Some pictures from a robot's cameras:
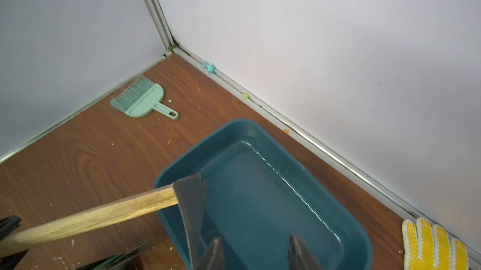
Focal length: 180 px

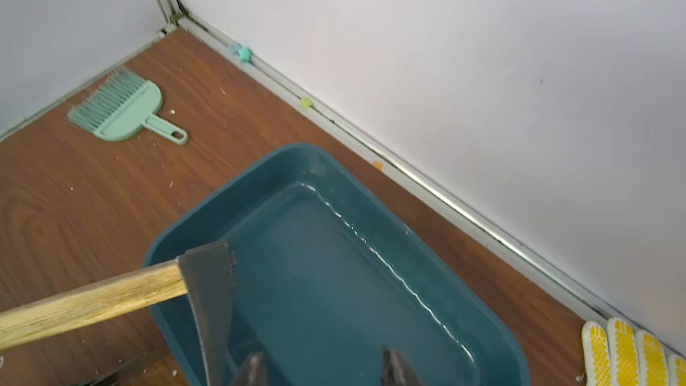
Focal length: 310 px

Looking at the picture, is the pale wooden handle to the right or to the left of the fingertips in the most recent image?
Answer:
left
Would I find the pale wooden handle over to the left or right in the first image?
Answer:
left
